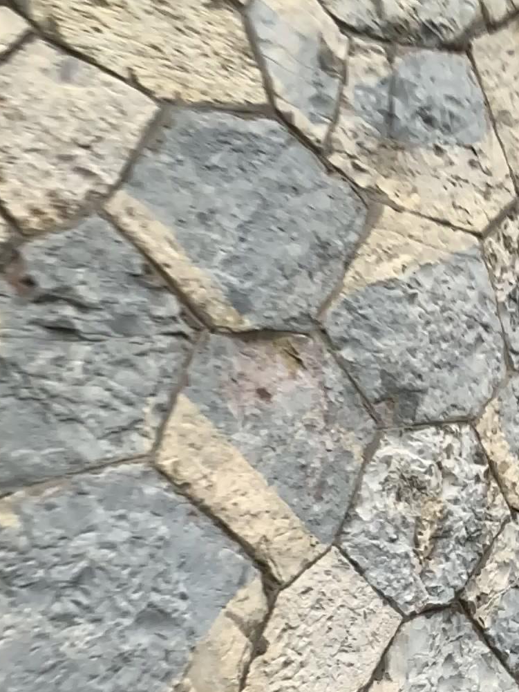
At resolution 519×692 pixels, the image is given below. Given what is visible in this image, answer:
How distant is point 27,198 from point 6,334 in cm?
19

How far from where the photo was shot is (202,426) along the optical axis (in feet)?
5.55

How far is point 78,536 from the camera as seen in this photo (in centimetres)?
152

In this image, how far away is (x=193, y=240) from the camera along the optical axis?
172 cm

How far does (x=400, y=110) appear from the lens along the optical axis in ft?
6.78

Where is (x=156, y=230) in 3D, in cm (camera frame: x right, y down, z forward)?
(-15, -17, 167)

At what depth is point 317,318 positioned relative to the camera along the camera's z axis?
6.12ft

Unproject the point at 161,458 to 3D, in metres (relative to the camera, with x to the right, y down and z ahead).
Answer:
(-0.14, 0.16, 1.63)

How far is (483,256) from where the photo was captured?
7.10ft

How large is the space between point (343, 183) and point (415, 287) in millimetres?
234

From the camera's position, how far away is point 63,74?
1608 mm

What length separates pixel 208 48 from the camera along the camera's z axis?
178 cm

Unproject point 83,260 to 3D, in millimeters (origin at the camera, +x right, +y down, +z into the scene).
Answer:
(-245, -117, 1592)

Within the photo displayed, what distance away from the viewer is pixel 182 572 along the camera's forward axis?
5.35 ft
